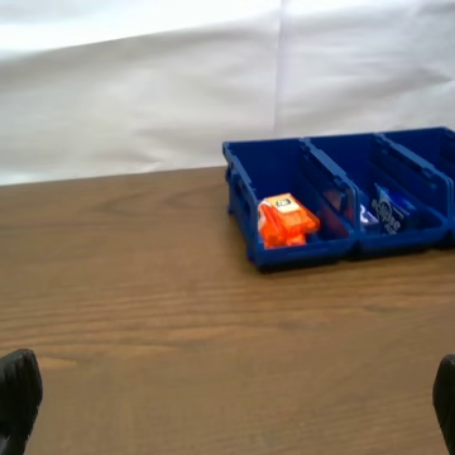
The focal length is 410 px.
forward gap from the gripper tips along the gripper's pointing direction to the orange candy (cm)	30
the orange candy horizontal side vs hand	right
